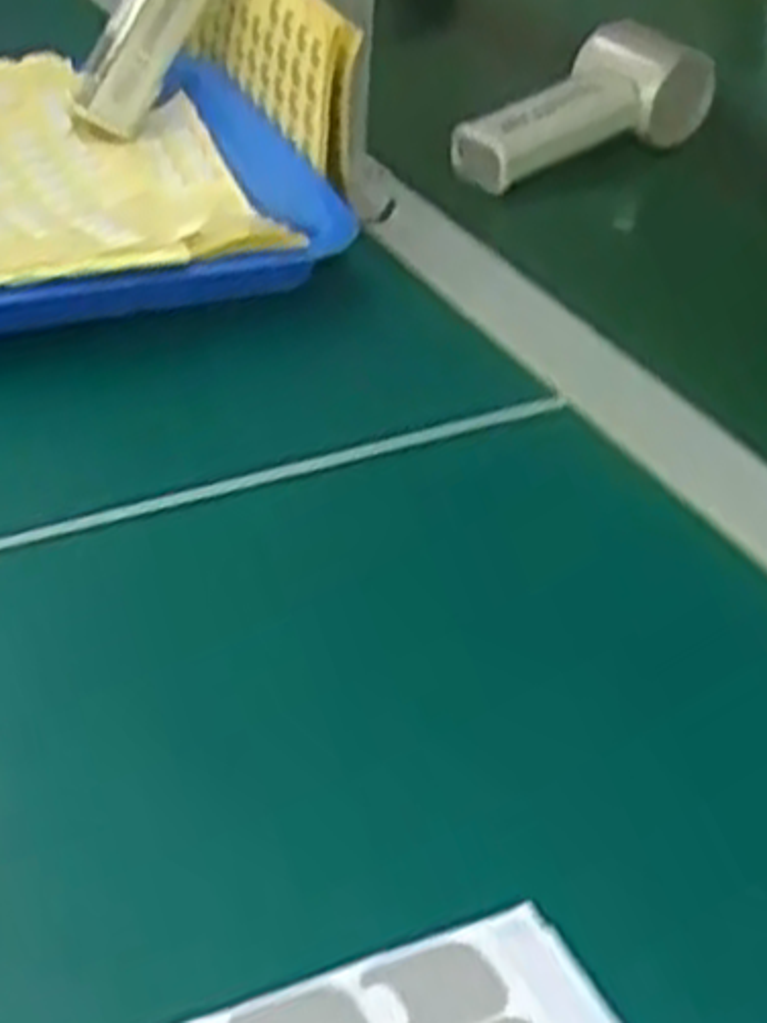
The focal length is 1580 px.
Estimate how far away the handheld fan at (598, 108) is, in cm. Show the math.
Edges: (450, 137), (715, 65)
Actual size ≈ 14.8 cm
Apparent size = sqrt((715 - 450)^2 + (137 - 65)^2) = 275 px
Depth = focal length * actual size / apparent size = 1580 * 14.8 / 275 = 85.0 cm
